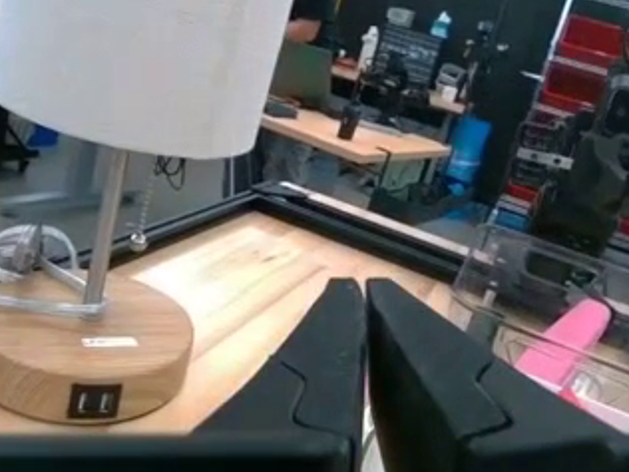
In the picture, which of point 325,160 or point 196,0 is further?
point 325,160

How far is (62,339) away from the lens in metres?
0.395

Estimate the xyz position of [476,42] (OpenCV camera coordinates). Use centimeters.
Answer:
(110.1, -131.2, 431.1)

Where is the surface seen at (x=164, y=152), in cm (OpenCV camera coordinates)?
(-7.8, -4.4, 33.4)

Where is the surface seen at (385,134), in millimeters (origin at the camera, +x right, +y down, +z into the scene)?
(269, -389, 2448)

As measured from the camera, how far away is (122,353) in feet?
1.307

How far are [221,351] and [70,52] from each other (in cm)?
26.3

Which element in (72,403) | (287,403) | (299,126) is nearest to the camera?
(287,403)

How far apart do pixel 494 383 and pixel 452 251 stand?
78.7 cm

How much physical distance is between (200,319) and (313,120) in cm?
183.8

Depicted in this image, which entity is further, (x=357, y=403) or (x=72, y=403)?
(x=72, y=403)

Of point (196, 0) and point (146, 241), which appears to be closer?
point (196, 0)

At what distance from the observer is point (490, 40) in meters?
4.309

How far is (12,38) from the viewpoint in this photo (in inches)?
12.53

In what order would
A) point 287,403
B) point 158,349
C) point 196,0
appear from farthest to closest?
1. point 158,349
2. point 196,0
3. point 287,403

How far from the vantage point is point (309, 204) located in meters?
0.882

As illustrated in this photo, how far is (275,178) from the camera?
2.770m

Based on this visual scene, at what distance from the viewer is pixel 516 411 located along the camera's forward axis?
0.064m

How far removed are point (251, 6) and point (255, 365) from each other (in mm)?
271

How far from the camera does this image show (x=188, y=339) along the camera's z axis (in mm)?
436

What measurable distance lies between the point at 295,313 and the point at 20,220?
8.454 ft

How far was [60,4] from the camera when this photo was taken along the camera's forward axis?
0.302 metres

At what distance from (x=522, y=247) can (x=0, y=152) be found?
3.165 meters
